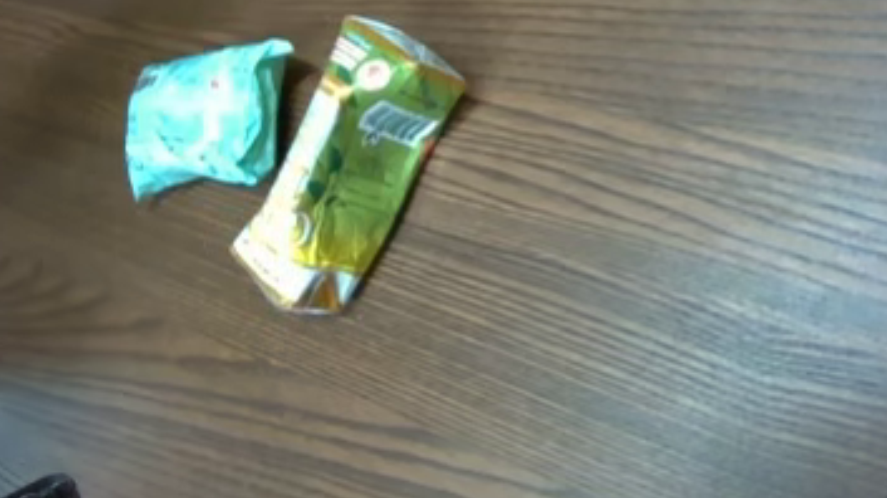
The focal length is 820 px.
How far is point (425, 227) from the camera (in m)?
0.40
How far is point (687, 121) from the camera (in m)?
0.35
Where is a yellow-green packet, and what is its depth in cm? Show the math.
Pixel: (310, 242)
Endpoints: (274, 303), (412, 41)
Span in pixels = sqrt((412 - 274)**2 + (303 - 41)**2) = 296 px
True span ~ 13.5 cm
Depth = focal length * true span / span in pixels = 820 * 13.5 / 296 = 37.4 cm
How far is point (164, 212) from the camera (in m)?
0.47
